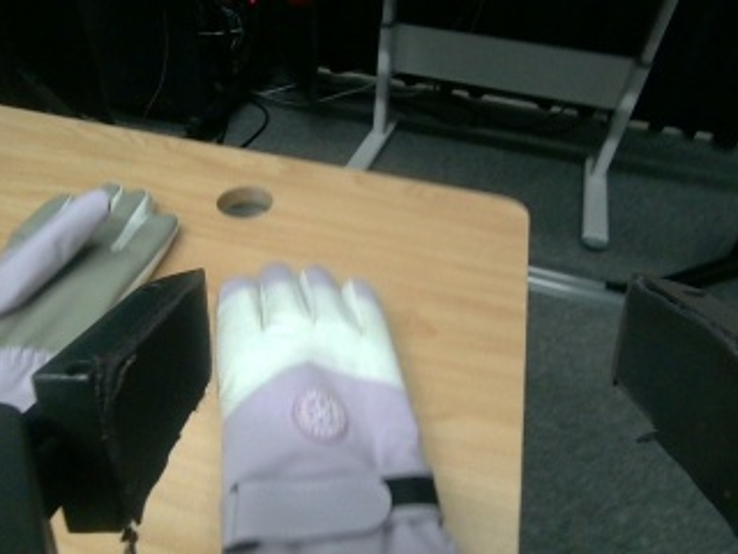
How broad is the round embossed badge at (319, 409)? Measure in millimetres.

26 mm

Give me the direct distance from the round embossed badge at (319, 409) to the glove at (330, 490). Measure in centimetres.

4.1 cm

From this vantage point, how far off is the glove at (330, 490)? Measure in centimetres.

22.4 cm

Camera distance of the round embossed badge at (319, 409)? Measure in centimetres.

25.3 cm

